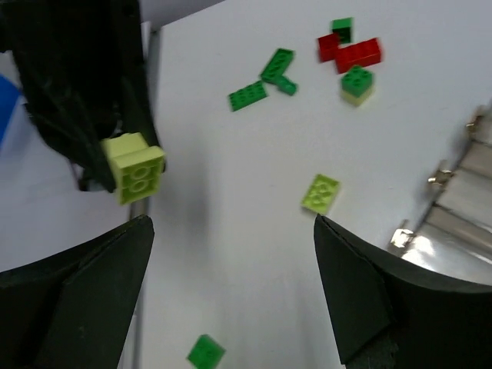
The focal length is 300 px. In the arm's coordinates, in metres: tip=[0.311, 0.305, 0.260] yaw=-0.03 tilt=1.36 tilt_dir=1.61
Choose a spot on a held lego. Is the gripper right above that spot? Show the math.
Held lego: pixel (135, 164)
Where the gripper would land: (304, 289)
Error right in the picture ≈ -0.072 m
Error up in the picture ≈ 0.050 m
Picture right, in the arm's axes = (cos(yaw), sin(yaw)) = (cos(-0.03), sin(-0.03)) = (1.000, -0.030)
Picture up, in the arm's axes = (-sin(yaw), cos(yaw)) = (0.030, 1.000)
Move = error right * picture right + error up * picture up = -0.072 * (1.000, -0.030) + 0.050 * (0.030, 1.000) = (-0.070, 0.052) m
New position = tip + move = (0.311, 0.305) + (-0.070, 0.052) = (0.241, 0.357) m
Distance to move = sqrt((-0.070)^2 + 0.052^2) = 0.087 m
Lined up (within 0.02 m)? 0.087 >= 0.02, so no
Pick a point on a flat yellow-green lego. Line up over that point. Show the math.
Flat yellow-green lego: pixel (322, 191)
Where the gripper would land: (304, 289)
Error right in the picture ≈ 0.035 m
Error up in the picture ≈ 0.112 m
Picture right, in the arm's axes = (cos(yaw), sin(yaw)) = (cos(-0.03), sin(-0.03)) = (1.000, -0.030)
Picture up, in the arm's axes = (-sin(yaw), cos(yaw)) = (0.030, 1.000)
Move = error right * picture right + error up * picture up = 0.035 * (1.000, -0.030) + 0.112 * (0.030, 1.000) = (0.038, 0.111) m
New position = tip + move = (0.311, 0.305) + (0.038, 0.111) = (0.349, 0.416) m
Distance to move = sqrt(0.038^2 + 0.111^2) = 0.117 m
Lined up to begin with (within 0.02 m)? 0.117 >= 0.02, so no
